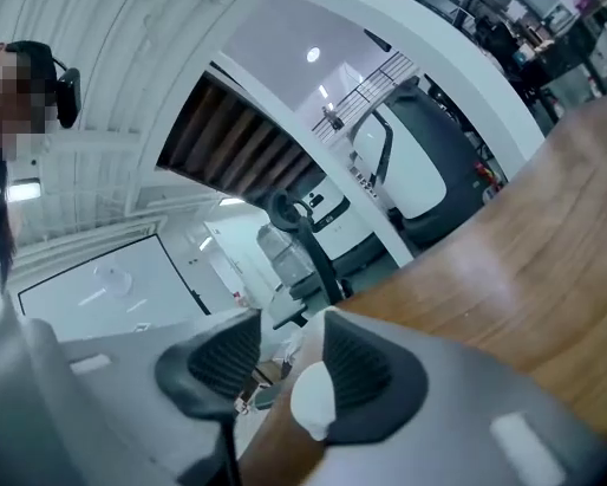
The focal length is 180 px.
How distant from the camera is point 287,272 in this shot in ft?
7.691

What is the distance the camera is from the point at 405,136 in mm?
987

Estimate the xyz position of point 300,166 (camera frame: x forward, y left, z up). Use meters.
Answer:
(2.557, 0.037, 1.170)

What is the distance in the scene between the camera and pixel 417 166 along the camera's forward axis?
1024 mm

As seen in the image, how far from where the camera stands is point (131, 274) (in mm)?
972

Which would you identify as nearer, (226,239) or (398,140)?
(398,140)

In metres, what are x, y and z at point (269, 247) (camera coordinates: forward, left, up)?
(2.327, 0.443, -0.066)

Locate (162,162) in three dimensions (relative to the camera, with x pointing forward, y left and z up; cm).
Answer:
(167.2, 173.2, 95.2)

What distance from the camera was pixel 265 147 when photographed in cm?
216.2

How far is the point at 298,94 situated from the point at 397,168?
6.305 meters

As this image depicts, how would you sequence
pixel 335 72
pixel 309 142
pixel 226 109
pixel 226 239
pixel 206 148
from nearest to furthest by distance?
pixel 309 142, pixel 226 109, pixel 206 148, pixel 226 239, pixel 335 72

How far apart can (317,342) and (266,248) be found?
200.3 centimetres

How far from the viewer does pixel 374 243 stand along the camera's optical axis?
1.749m

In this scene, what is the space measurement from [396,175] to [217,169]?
210.4cm

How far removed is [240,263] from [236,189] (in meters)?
1.479

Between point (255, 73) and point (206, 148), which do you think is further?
point (255, 73)

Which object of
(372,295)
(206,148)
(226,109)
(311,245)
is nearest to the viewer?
(372,295)

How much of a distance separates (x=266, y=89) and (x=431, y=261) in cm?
138.6

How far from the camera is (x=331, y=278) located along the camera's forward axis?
1.759 feet

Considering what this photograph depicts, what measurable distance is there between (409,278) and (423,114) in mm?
1200

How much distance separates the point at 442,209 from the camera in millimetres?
1038

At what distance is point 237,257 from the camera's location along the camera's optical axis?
3402 millimetres

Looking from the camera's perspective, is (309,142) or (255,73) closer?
(309,142)
